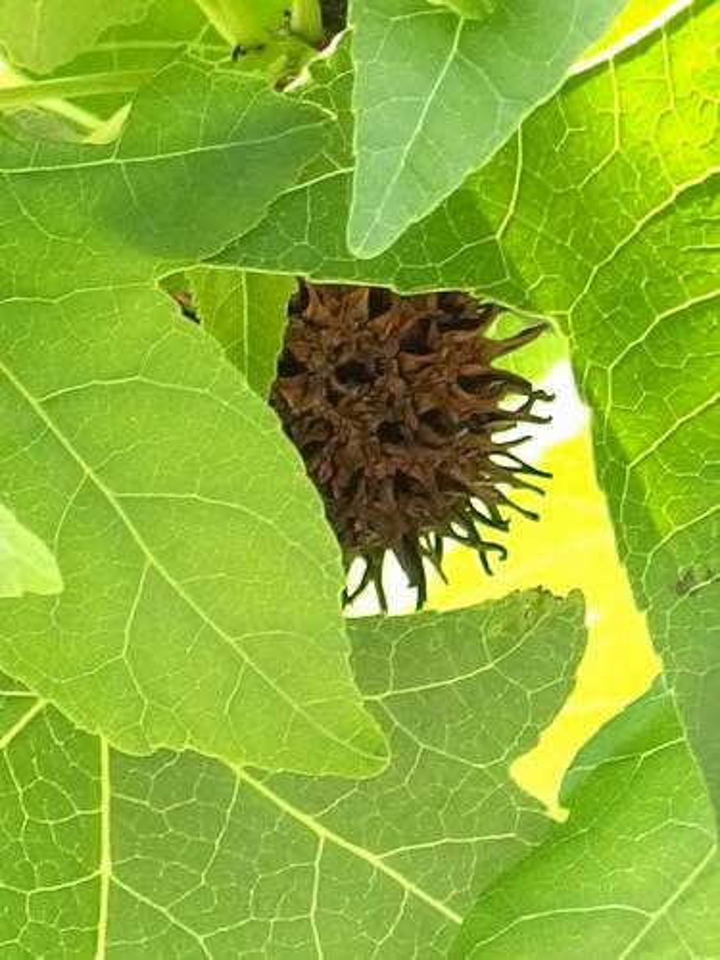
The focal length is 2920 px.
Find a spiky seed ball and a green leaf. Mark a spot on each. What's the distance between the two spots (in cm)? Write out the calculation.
Spiky seed ball: at (402, 421), depth ≈ 29.4 cm
Green leaf: at (244, 317), depth ≈ 26.1 cm
Gap across the image ≈ 1.7 cm
Depth gap = 29.4 − 26.1 = 3.3 cm
Straight-line distance = √(gap across the image² + depth gap²) = √(1.7² + 3.3²) = 3.7 cm
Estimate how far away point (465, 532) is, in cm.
31.0
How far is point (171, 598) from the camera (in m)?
0.248
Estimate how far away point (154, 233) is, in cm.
24.5
